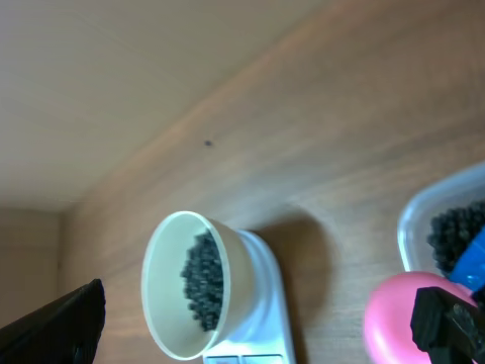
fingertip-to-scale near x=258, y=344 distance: 0.339 m.
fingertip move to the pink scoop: Right by 0.076 m, then down by 0.099 m, then forward by 0.063 m.
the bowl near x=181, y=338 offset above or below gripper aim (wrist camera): Down by 0.273 m.
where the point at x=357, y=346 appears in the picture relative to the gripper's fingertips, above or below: Below.
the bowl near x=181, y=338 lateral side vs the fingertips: Left.
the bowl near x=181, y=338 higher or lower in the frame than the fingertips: Lower.
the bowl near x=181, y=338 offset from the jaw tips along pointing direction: 0.214 m.
